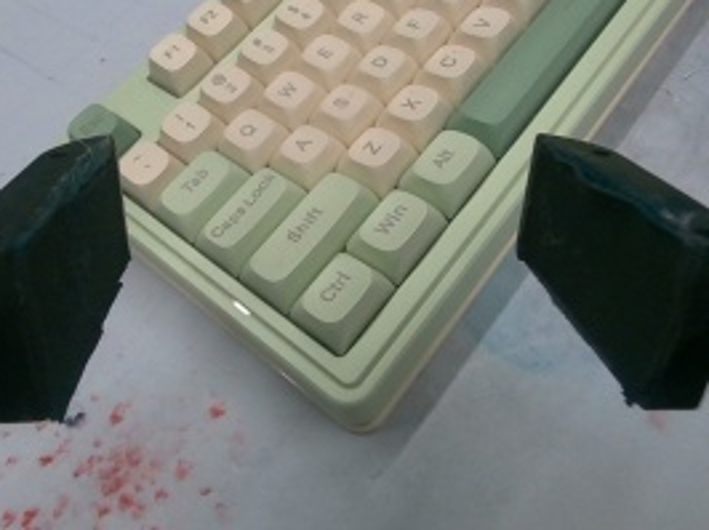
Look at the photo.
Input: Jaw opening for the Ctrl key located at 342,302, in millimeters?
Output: 22 mm
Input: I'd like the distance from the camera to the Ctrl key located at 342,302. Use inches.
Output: 5.6 in
